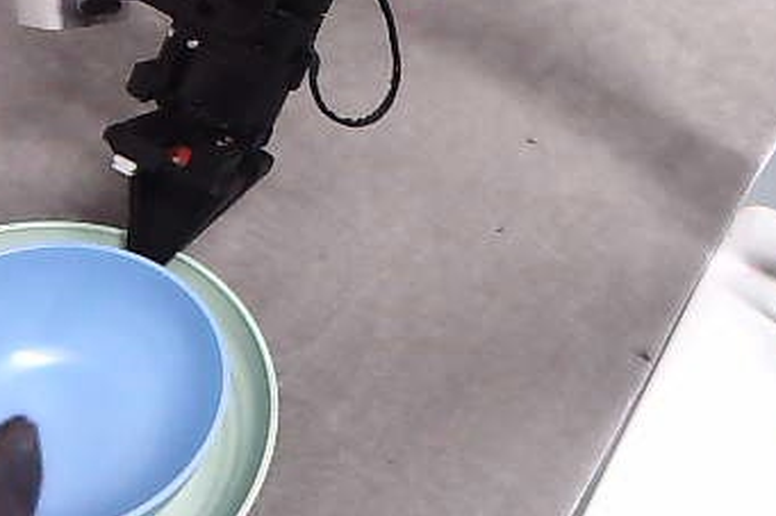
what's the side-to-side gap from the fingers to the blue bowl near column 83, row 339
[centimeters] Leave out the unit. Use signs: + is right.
-15.9

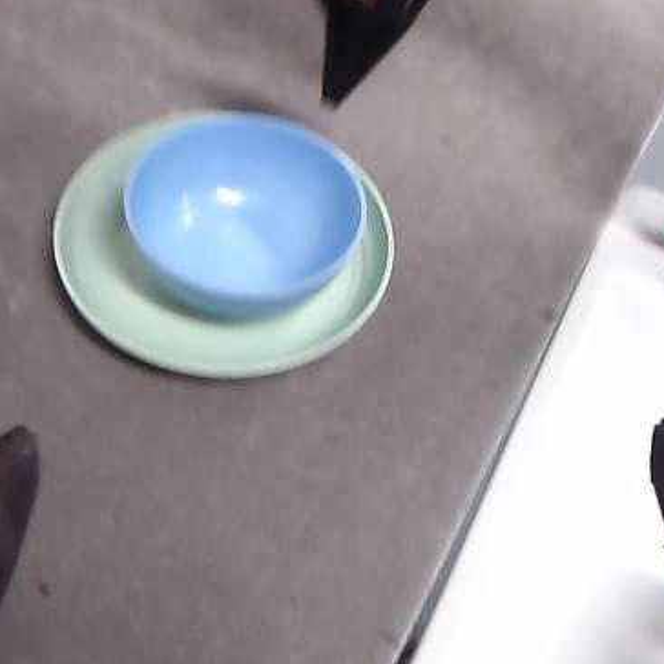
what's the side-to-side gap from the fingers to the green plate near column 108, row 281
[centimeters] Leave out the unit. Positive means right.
-13.9

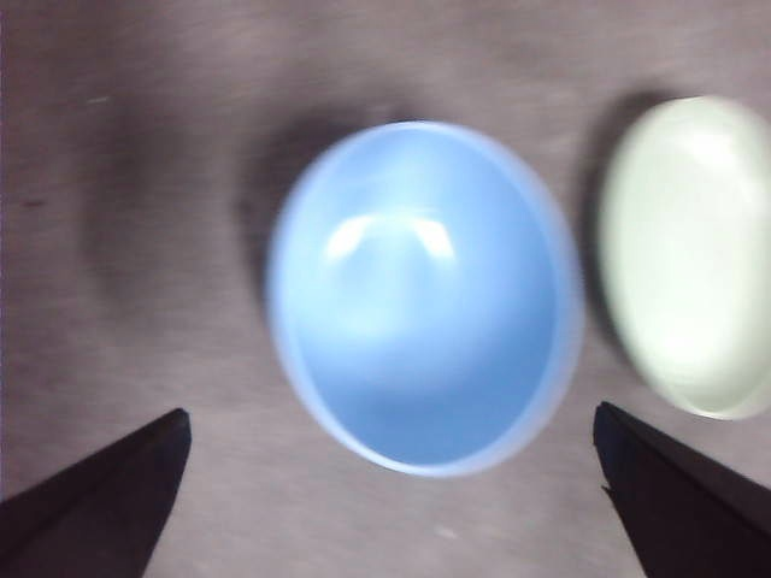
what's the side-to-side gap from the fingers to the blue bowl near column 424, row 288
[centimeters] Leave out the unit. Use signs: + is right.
+1.4

